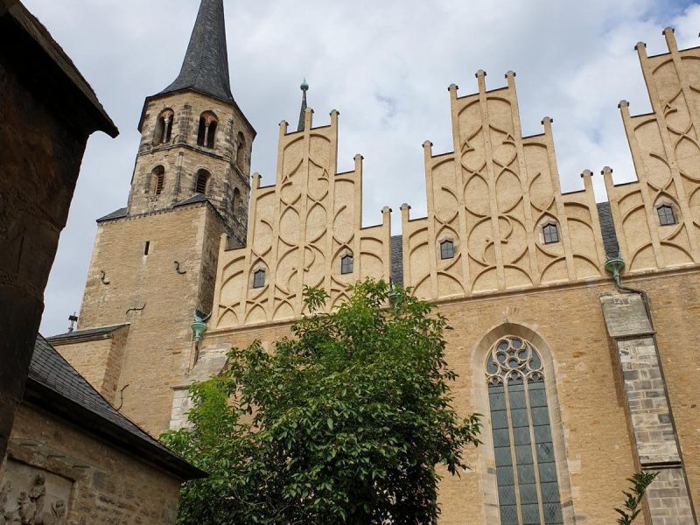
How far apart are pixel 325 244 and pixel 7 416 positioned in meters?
15.4

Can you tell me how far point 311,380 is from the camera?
410 inches

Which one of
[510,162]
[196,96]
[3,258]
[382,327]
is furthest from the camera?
[196,96]

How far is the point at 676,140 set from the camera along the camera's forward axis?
53.3 feet

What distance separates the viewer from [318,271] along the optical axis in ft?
57.4

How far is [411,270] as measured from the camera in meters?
16.7

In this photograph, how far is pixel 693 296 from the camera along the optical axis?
14.2 meters

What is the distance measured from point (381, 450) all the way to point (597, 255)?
8583mm

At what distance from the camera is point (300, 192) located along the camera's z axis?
1892 centimetres

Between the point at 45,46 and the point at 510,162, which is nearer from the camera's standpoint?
the point at 45,46

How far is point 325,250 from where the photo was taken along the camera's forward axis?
17.7 metres

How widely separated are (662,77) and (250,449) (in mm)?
13527

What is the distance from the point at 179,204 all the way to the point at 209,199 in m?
0.89

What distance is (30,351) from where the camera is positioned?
8.50 feet

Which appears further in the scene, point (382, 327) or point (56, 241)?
point (382, 327)

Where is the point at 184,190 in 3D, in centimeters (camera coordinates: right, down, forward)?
(-525, -229, 2214)

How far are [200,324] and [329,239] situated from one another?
12.7 feet

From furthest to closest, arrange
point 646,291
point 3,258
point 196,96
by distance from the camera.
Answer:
point 196,96, point 646,291, point 3,258

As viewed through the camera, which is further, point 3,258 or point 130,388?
point 130,388

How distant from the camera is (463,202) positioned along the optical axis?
56.1 ft

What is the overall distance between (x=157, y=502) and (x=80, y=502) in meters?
1.57

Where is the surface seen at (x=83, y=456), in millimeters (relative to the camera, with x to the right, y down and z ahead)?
(-3131, 2277, 8211)

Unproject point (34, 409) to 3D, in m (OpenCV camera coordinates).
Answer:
(-3.44, 1.60, 7.61)
